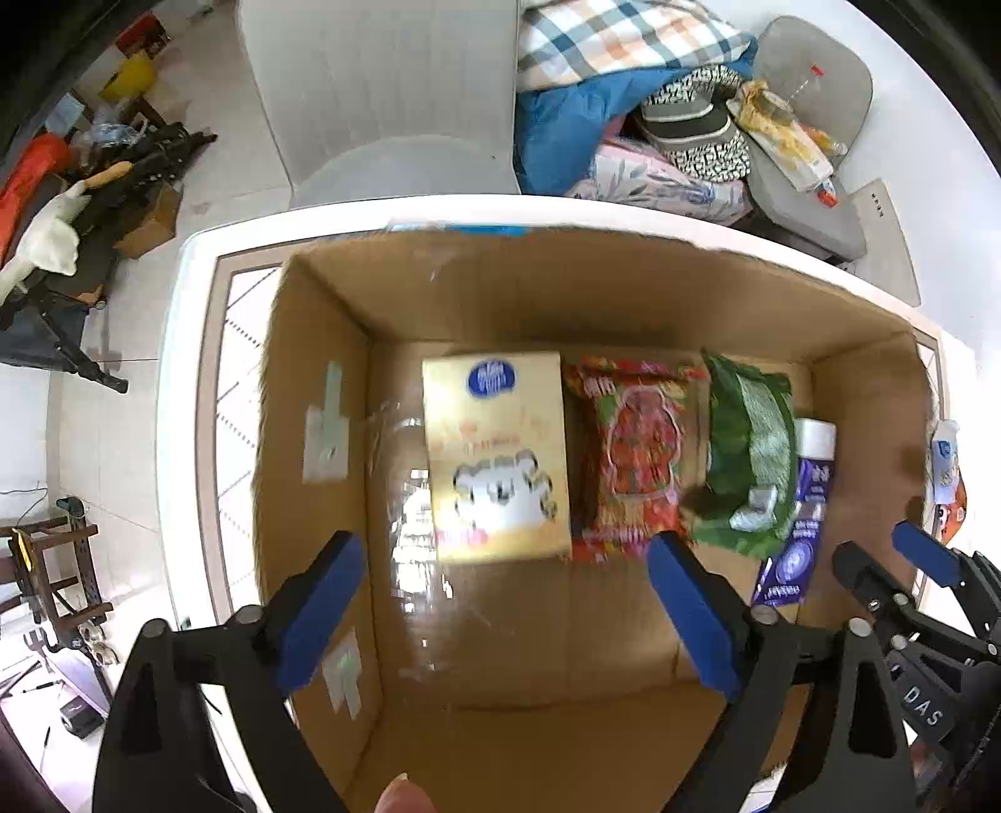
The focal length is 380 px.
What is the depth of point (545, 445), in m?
0.164
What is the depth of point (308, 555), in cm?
13.4
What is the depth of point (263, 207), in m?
0.915
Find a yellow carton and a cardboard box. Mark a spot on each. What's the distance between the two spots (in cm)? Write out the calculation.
Yellow carton: pixel (492, 410), depth ≈ 16.2 cm
Cardboard box: pixel (540, 684), depth ≈ 20.4 cm
Difference across the image ≈ 17.4 cm
Depth difference = 20.4 − 16.2 = 4.2 cm
Distance = √(difference across the image² + depth difference²) = √(17.4² + 4.2²) = 17.9 cm
